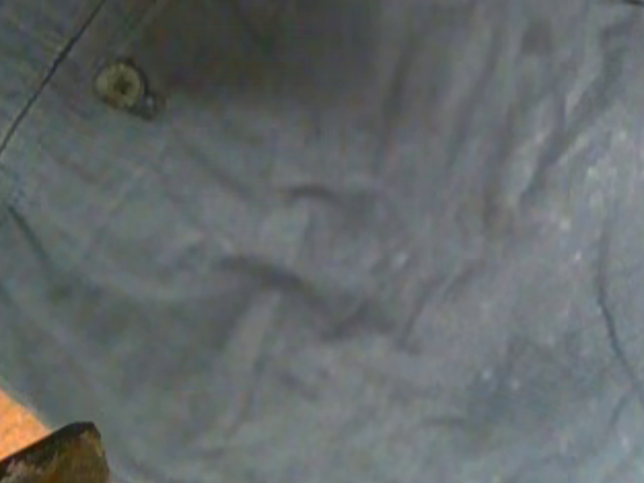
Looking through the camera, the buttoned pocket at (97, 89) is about 25.5 cm away.
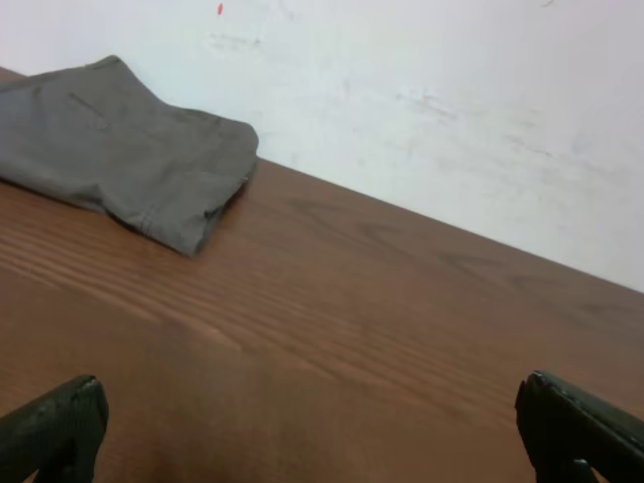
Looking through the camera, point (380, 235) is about 53.4 cm away.
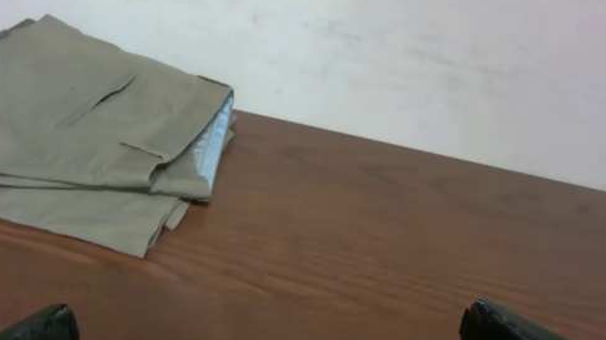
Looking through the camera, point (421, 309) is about 35.3 cm away.
